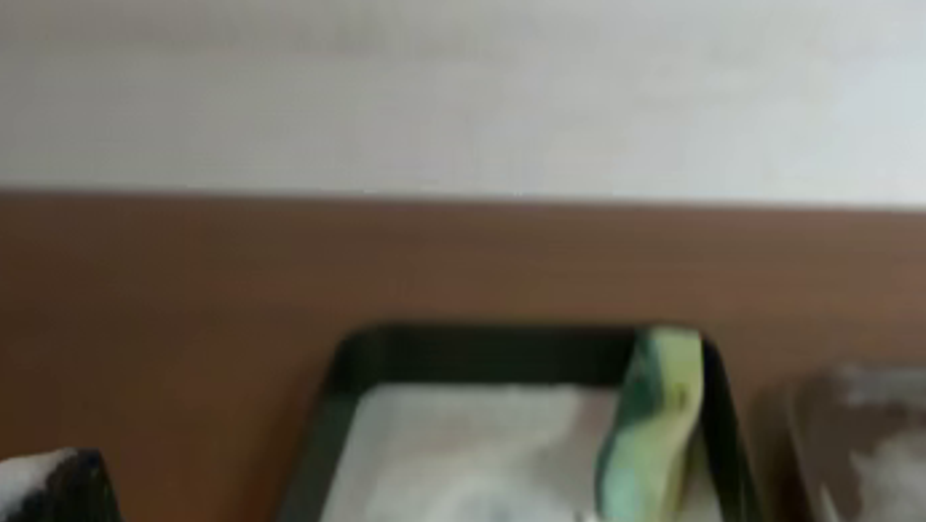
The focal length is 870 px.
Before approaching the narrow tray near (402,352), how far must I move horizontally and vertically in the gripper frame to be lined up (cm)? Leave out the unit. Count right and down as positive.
[-7.6, 20.1]
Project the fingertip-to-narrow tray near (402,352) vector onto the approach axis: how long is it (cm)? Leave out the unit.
28.8
